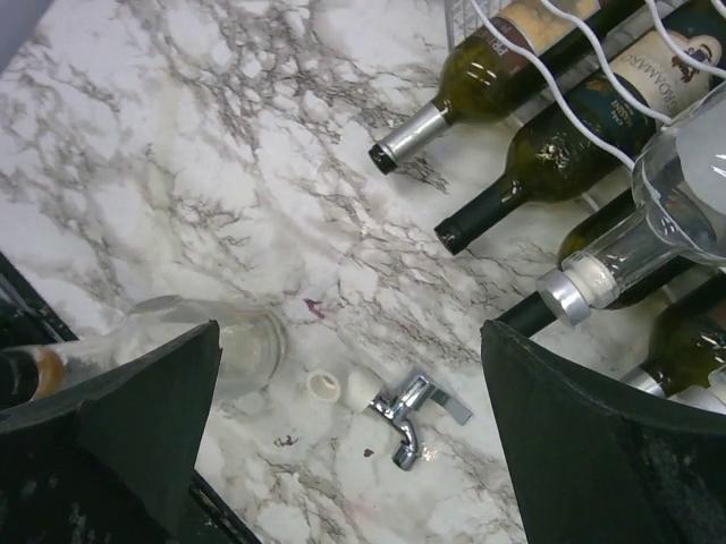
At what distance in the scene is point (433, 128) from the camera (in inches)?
14.85

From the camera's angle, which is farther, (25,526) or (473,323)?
(473,323)

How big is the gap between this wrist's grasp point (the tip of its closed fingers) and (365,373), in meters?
0.258

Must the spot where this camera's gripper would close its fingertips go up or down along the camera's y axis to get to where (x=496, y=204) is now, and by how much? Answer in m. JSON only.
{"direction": "up", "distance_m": 0.077}

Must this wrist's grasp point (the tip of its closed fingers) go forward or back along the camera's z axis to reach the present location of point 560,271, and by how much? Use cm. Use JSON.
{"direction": "forward", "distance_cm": 9.8}

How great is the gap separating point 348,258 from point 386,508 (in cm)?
23.7

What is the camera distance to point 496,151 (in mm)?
418

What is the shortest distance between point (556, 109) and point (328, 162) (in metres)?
0.217

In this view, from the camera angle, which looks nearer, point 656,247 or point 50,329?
point 656,247

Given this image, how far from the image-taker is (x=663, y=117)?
31.7 centimetres

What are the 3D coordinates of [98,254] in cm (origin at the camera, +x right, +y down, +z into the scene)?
(-30.8, -2.4, 50.5)

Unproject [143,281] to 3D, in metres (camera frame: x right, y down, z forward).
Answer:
(-0.246, 0.007, 0.489)

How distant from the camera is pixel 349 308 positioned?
435mm

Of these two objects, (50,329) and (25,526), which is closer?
(25,526)

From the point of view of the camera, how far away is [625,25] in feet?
1.191

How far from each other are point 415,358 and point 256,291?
175 mm

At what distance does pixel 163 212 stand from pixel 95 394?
44.8cm

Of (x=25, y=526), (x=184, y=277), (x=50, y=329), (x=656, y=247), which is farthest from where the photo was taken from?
(x=50, y=329)

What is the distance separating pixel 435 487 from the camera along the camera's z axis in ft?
1.318

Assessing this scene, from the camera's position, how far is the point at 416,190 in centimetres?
43.2

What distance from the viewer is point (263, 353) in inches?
16.32

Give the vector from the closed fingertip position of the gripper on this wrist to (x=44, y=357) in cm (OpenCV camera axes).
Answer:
(-15.7, 2.2, 7.4)

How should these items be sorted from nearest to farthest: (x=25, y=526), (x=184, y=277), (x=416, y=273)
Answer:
(x=25, y=526) → (x=416, y=273) → (x=184, y=277)

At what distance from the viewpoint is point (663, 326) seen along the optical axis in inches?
13.17

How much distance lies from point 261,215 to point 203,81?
0.176 m

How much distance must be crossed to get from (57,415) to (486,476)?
0.388 meters

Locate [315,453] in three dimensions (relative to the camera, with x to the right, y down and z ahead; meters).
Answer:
(-0.049, 0.173, 0.428)
